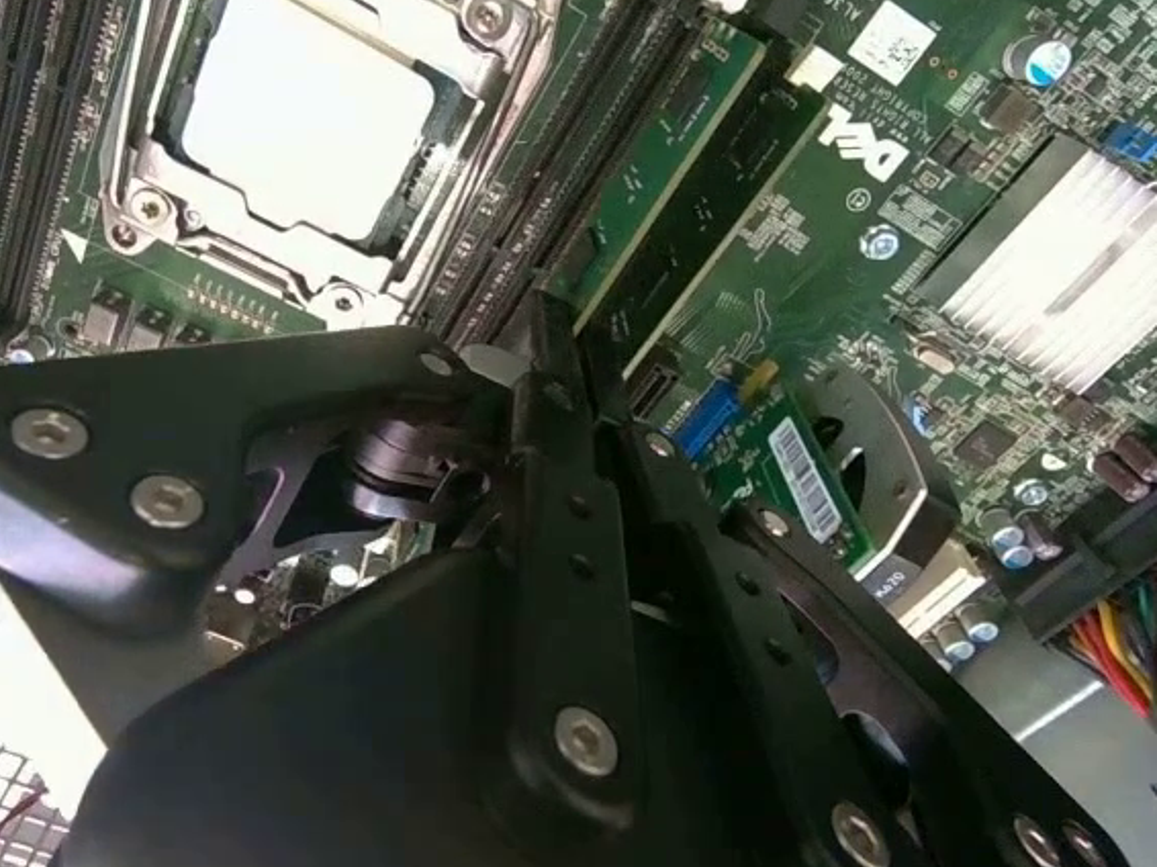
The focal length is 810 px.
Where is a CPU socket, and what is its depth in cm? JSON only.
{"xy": [309, 105], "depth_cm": 16.1}
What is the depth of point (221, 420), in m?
0.09
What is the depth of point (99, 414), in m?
0.08
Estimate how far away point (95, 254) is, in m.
0.19
